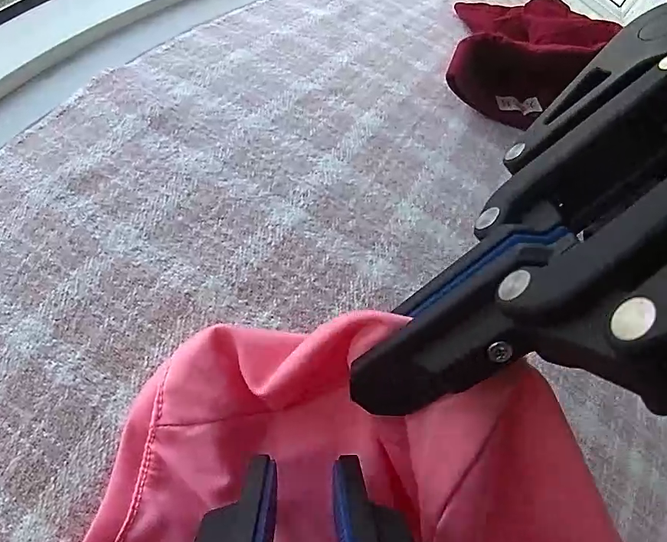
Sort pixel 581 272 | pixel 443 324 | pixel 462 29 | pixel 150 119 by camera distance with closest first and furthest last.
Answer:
pixel 581 272 → pixel 443 324 → pixel 150 119 → pixel 462 29

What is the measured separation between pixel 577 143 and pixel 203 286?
0.12 m

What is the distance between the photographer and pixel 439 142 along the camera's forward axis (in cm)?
24.5

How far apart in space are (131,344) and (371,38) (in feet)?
0.83

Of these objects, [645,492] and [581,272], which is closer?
[581,272]

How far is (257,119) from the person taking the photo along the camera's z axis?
206 mm

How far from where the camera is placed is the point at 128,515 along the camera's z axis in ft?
0.33

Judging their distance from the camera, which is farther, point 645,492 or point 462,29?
point 462,29

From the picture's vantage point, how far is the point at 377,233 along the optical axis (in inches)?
7.56

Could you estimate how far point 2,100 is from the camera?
166 mm

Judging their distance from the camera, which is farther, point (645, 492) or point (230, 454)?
point (645, 492)

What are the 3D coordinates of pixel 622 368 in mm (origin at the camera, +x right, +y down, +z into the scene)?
(45, 13, 62)

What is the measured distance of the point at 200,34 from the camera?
234 mm

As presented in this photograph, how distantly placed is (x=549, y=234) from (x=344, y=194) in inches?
4.46

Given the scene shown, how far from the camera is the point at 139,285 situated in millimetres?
145

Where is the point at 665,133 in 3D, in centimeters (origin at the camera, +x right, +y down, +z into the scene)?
(7.3, -3.4, 8.2)

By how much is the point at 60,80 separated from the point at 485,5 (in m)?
0.36

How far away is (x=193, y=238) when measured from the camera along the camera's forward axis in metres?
0.16

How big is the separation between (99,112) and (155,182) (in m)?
0.05

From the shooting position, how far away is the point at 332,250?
0.587 feet

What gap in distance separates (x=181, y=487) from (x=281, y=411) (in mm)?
35

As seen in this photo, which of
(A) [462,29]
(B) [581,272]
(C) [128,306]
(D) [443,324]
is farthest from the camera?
(A) [462,29]

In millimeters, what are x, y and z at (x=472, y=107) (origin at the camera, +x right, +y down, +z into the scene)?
(88, -106, 278)
